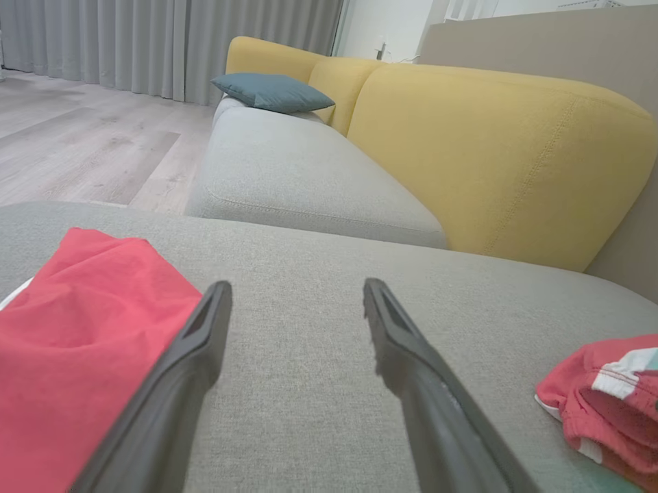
Please report the distance between the lens and the blue pillow located at <271, 92>. Report lengths in feet. No need to be exact. Reply in plain English.

That's 5 feet.

farther from camera: point <440, 25> or point <391, 421>? Reply in plain English.

Point <440, 25> is more distant.

Depth-wise, how much farther is point <364, 48> than point <598, 327> (feet)? No need to be exact. Reply in plain English.

Estimated 7 feet.

